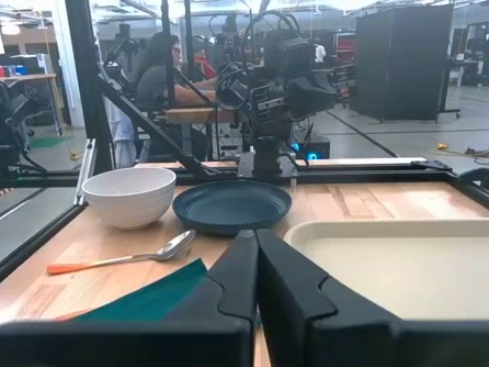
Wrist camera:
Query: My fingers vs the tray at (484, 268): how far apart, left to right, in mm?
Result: Right 297 millimetres
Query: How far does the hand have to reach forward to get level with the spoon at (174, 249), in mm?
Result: ~317 millimetres
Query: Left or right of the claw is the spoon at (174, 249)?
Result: Left
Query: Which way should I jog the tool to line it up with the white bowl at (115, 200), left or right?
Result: Left
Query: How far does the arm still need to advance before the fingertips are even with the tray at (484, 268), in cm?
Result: ~26.7 centimetres
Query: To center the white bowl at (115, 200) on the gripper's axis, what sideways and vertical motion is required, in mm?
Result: Left 169 millimetres; down 138 millimetres
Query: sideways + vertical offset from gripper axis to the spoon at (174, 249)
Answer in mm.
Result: Left 78 millimetres; down 183 millimetres
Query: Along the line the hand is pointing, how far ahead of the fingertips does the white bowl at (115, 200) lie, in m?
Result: ~0.379 metres
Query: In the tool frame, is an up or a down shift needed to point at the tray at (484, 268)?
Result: Down
